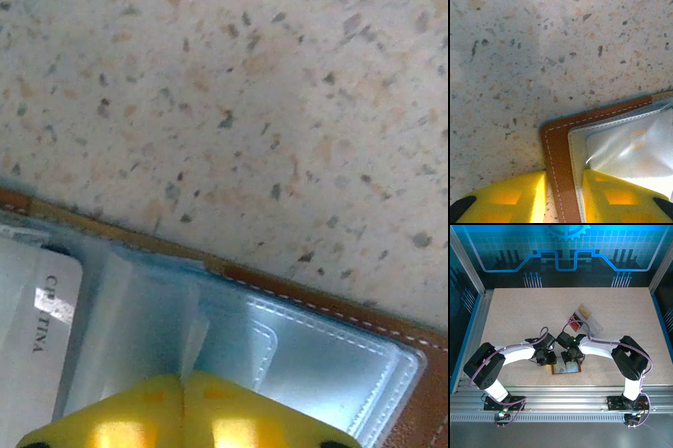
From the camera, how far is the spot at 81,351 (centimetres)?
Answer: 9.1 centimetres
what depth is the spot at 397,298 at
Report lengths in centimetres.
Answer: 9.5 centimetres
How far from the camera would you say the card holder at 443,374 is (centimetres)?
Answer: 9.6 centimetres
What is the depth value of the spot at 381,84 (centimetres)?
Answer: 8.4 centimetres
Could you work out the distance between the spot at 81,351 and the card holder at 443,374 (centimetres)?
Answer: 7.7 centimetres
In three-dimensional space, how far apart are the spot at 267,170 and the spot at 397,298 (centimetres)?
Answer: 3.9 centimetres
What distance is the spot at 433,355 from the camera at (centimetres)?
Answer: 9.6 centimetres
